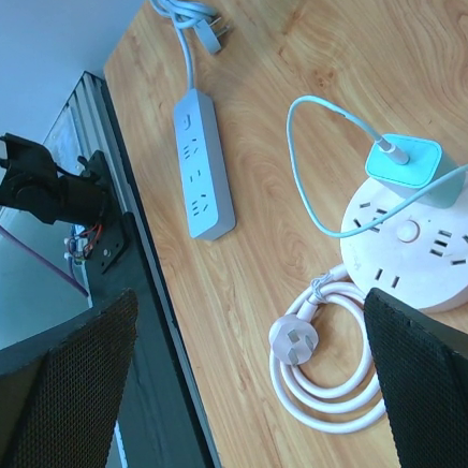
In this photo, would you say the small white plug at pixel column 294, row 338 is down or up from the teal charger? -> down
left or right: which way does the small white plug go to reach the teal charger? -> right
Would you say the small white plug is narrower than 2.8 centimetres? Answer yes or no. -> no
